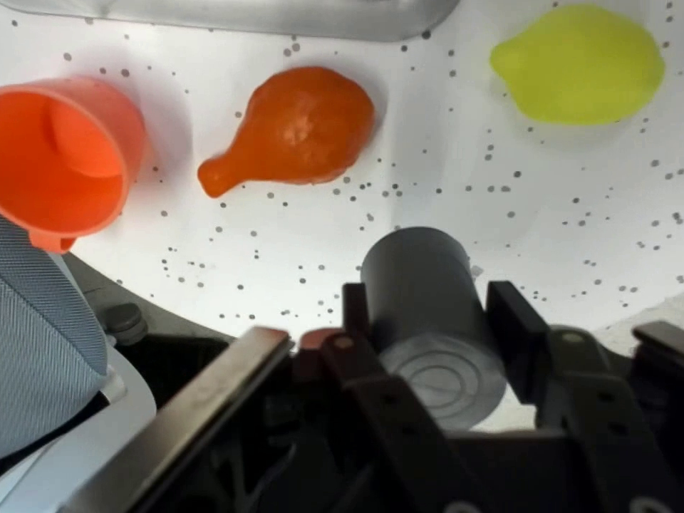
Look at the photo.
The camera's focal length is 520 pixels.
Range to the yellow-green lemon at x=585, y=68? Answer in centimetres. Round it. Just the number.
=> 17
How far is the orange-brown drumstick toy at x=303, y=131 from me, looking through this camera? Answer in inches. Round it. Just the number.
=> 7
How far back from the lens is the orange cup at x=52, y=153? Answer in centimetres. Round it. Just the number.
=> 22
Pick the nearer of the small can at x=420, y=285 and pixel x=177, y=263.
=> small can at x=420, y=285
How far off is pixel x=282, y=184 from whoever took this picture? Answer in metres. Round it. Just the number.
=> 0.23
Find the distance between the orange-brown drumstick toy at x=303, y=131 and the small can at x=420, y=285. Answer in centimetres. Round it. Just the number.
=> 7
